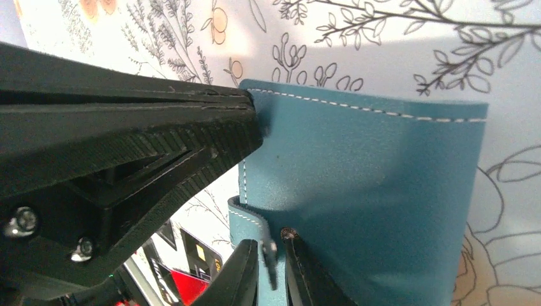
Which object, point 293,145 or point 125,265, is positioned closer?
point 293,145

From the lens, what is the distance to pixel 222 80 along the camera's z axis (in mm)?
101

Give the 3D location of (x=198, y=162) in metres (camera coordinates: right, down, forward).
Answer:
(-0.020, 0.002, 0.075)

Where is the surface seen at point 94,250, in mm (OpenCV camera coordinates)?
(-52, 28, 79)

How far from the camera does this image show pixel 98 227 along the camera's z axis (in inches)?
3.12

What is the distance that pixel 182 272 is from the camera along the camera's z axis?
8.65 inches

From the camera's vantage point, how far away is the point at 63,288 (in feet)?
0.26

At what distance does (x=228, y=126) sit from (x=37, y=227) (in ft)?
0.19

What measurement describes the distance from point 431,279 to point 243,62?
80mm

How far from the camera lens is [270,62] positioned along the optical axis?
82 millimetres

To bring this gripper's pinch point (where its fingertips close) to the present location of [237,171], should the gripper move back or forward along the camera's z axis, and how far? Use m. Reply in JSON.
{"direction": "forward", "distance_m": 0.019}

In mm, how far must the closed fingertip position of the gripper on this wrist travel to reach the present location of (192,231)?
94

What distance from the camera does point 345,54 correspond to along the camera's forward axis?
65 mm

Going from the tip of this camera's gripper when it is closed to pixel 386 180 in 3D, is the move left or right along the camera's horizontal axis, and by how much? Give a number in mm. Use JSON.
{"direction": "right", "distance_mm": 24}

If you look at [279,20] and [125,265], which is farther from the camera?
[125,265]

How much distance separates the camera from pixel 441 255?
6.0 cm

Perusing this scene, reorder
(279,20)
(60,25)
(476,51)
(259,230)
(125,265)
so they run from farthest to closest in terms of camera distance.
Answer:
(125,265) > (60,25) > (259,230) > (279,20) > (476,51)

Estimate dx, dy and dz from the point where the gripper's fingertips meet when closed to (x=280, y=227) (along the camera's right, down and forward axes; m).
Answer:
(0.001, -0.009, 0.000)

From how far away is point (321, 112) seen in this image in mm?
70

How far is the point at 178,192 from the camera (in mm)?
77

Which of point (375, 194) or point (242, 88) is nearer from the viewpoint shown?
point (375, 194)

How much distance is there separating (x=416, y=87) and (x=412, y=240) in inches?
1.34

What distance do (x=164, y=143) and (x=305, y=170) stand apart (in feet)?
0.13

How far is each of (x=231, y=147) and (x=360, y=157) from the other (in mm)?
35

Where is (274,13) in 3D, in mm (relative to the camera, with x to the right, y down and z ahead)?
(1, -39, 75)

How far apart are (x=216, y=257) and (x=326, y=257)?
0.317 ft

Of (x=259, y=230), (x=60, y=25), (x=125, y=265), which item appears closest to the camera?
(x=259, y=230)
